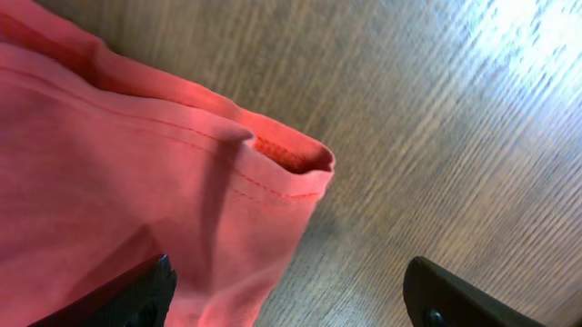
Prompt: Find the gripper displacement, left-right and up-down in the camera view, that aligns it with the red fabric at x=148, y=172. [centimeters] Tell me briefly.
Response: Shift it 5.5 centimetres to the left and 2.0 centimetres up.

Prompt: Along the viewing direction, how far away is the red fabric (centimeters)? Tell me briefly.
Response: Depth: 11.6 centimetres.

